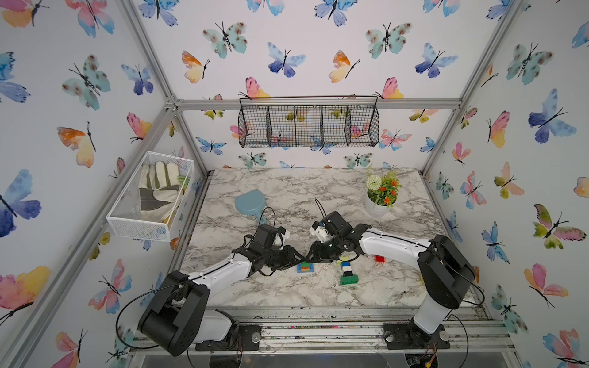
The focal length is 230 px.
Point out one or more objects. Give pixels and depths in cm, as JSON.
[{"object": "green long lego brick", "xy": [345, 280], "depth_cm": 85.8}, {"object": "work glove white grey", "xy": [159, 183], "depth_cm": 78.6}]
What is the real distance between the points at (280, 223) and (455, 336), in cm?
74.7
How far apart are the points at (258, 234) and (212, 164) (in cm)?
69.8
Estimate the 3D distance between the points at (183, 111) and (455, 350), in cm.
133.3
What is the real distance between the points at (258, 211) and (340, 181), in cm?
44.5
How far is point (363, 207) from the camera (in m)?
1.080
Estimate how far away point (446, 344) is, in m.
0.742
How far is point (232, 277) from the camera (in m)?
0.560
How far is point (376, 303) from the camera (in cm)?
82.6
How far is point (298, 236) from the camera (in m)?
0.995
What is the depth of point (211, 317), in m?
0.574
